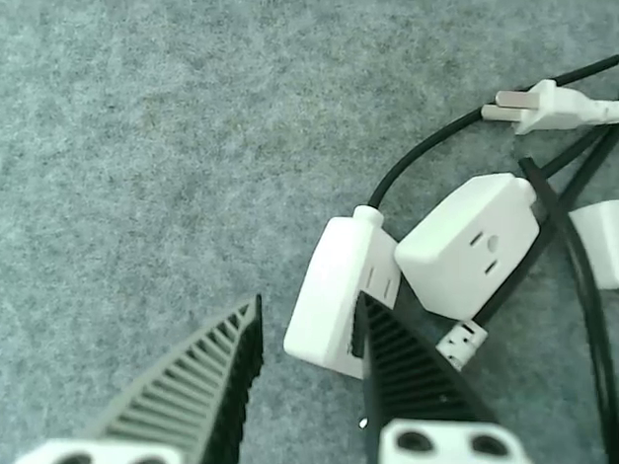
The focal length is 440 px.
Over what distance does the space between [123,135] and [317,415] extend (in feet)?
0.443

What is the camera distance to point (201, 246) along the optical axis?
0.176 m

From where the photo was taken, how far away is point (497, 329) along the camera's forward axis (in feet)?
0.561

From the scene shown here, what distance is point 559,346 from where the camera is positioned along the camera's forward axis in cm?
17.0

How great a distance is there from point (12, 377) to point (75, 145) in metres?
0.093

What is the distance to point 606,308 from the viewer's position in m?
0.173

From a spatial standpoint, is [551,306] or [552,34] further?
[552,34]

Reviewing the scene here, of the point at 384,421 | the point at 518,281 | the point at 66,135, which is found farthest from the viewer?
the point at 66,135

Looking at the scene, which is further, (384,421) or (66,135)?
(66,135)

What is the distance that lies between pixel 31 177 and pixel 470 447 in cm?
18.5

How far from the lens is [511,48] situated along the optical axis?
19.7 centimetres

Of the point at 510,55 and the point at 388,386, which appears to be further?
the point at 510,55

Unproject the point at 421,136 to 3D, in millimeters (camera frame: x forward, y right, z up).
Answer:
(187, 47, 40)

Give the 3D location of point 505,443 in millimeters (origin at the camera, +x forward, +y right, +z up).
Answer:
(75, 33, -36)

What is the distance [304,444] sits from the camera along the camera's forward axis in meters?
0.161

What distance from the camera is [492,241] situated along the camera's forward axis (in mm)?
151

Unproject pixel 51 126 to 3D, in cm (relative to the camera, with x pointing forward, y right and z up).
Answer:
(18.5, -10.7, 4.4)

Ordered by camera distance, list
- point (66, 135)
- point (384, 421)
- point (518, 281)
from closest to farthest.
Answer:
point (384, 421) → point (518, 281) → point (66, 135)

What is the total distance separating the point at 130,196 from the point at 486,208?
0.441 feet

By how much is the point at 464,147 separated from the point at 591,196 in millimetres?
55

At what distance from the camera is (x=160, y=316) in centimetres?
17.0

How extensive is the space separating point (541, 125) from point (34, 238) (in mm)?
203

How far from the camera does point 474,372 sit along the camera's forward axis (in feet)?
0.549
